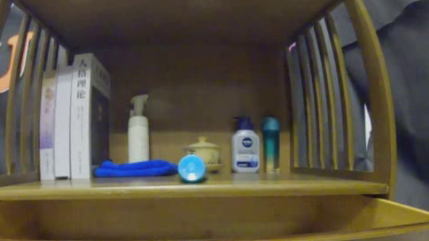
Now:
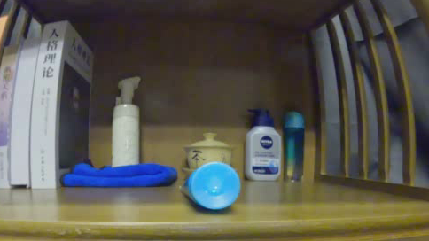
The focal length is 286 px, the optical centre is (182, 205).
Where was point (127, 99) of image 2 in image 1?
[138, 112]
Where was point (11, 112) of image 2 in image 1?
[53, 123]
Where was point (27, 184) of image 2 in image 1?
[68, 176]
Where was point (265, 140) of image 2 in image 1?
[246, 141]
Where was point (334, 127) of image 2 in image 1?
[302, 128]
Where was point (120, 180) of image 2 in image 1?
[136, 172]
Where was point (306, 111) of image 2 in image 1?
[281, 116]
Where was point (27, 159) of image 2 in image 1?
[68, 158]
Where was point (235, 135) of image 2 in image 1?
[223, 137]
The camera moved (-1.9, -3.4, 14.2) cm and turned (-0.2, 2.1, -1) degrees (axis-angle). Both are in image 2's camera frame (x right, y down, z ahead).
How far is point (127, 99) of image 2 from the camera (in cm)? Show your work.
Match in image 1: (138, 112)
Lens distortion: too large to triangulate
Depth ≈ 43.5 cm
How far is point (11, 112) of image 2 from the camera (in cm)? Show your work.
Match in image 1: (53, 123)
Lens distortion: too large to triangulate
Depth ≈ 30.6 cm
